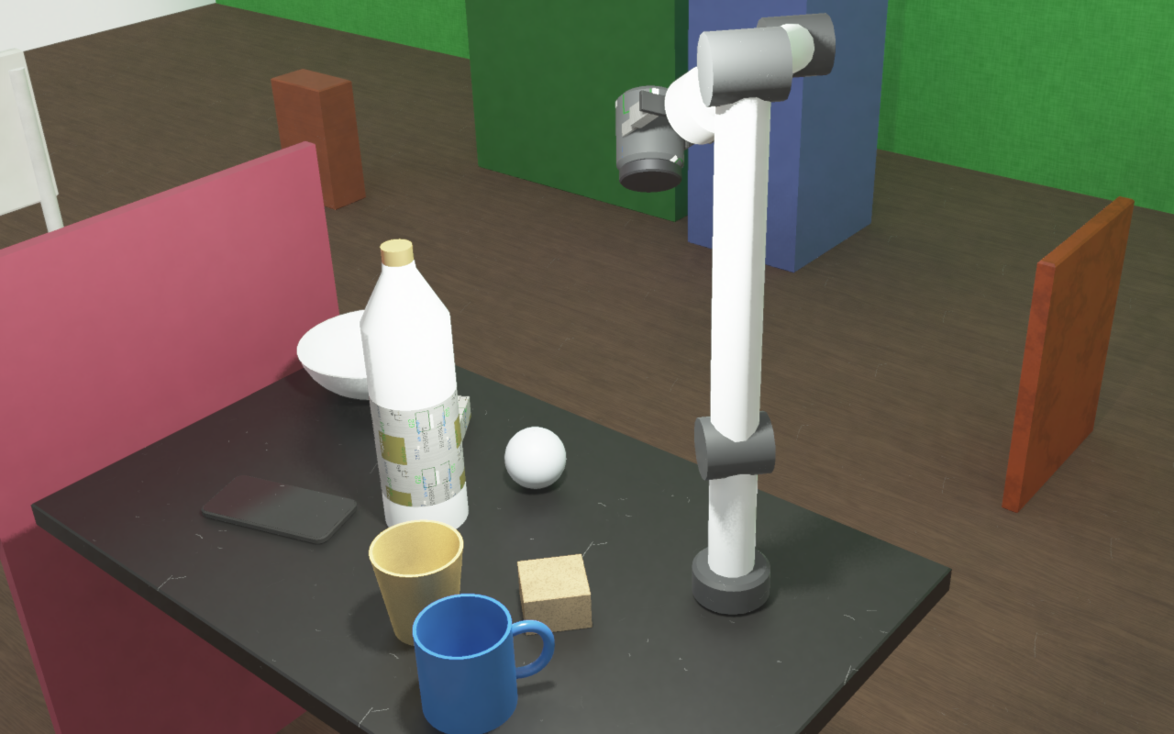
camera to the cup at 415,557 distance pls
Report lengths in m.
The cup at 415,557 sits about 1.24 metres away.
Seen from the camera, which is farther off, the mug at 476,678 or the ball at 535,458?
I'd go with the ball.
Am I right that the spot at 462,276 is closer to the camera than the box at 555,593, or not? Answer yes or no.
no
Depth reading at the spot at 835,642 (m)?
Estimated at 1.19 metres.
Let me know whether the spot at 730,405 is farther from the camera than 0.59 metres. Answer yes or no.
yes
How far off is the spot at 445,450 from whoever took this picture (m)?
1.31 metres or so.
